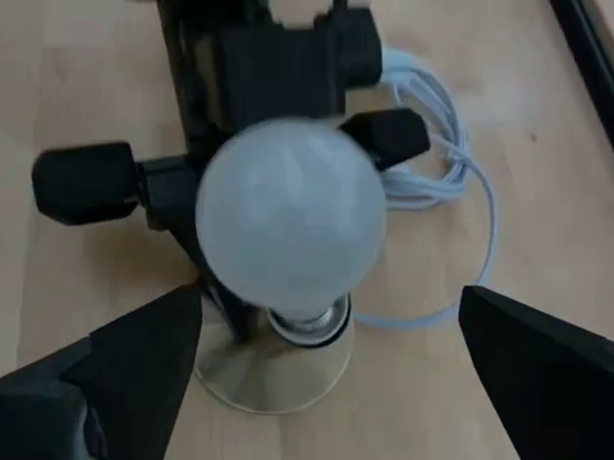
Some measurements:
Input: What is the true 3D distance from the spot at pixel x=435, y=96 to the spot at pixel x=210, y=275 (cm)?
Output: around 25.3 centimeters
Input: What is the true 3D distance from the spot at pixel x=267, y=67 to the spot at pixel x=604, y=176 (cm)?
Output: around 38.1 centimeters
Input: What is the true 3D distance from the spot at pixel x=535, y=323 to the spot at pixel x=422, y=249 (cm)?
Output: around 21.9 centimeters
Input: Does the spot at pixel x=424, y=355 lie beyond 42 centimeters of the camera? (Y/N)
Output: N
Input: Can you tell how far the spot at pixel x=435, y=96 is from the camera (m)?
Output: around 0.353 meters
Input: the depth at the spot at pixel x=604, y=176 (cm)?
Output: around 39.2 centimeters
